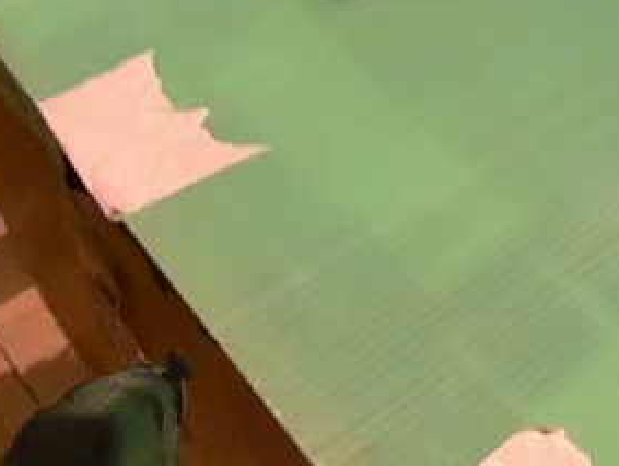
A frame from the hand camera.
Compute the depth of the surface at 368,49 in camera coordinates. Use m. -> 0.260 metres.
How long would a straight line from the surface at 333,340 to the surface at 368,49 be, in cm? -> 9.4 centimetres.
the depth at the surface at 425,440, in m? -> 0.195 metres.
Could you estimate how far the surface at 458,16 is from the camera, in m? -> 0.266 metres.
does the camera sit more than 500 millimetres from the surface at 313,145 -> No.
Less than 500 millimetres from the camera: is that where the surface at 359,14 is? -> Yes.
